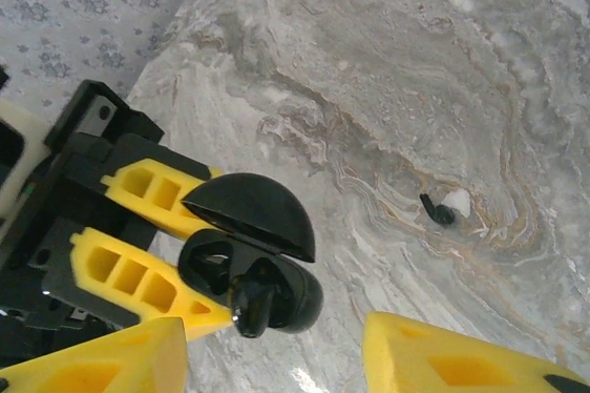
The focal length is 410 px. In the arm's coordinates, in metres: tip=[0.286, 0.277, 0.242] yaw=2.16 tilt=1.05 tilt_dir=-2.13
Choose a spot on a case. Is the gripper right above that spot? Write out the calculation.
Case: at (295, 294)
Spot straight below the gripper: (483, 365)
Gap right in the image ≈ -0.006 m
Gap up in the image ≈ 0.012 m
Image right, in the arm's axes = (cos(yaw), sin(yaw)) = (cos(2.16), sin(2.16)) = (-0.556, 0.831)
Image up, in the arm's axes = (-sin(yaw), cos(yaw)) = (-0.831, -0.556)
Move = gap right × image right + gap up × image up = -0.006 × (-0.556, 0.831) + 0.012 × (-0.831, -0.556) = (-0.007, -0.012) m
Goal = tip + move = (0.286, 0.277) + (-0.007, -0.012) = (0.279, 0.265) m
Length of the move = √((-0.007)² + (-0.012)²) = 0.014 m
Lined up (within 0.02 m)? 0.014 < 0.02, so yes
